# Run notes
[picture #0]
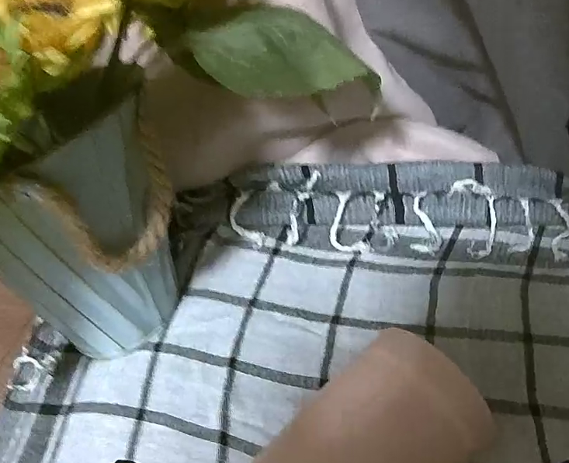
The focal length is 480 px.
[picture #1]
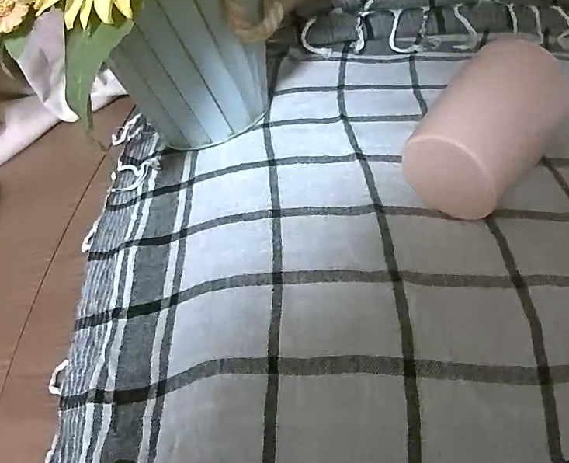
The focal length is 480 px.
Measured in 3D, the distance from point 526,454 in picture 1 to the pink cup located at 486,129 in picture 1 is 157 millimeters.
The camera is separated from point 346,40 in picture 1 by 428 millimeters.
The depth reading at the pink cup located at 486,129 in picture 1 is 225 millimeters.
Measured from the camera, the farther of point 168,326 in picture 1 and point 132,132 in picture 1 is point 132,132 in picture 1.
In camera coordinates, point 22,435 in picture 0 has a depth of 274 millimeters.
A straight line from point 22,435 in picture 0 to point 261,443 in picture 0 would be 177 millimeters long.
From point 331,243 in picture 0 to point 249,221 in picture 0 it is 68 millimeters.
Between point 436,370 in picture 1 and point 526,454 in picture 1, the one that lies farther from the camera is point 436,370 in picture 1.
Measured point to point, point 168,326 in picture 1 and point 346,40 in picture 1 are 316 millimeters apart.
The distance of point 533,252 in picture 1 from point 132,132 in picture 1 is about 341 millimeters.
